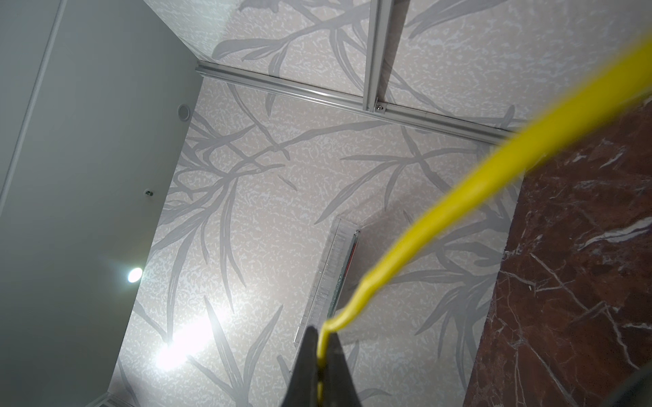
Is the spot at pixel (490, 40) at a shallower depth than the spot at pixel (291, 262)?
Yes.
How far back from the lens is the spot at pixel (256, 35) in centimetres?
53 cm, roughly.
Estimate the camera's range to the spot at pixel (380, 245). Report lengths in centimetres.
The spot at pixel (380, 245) sits about 63 cm away.
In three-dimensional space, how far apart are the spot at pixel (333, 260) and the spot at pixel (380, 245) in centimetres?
About 13 cm.
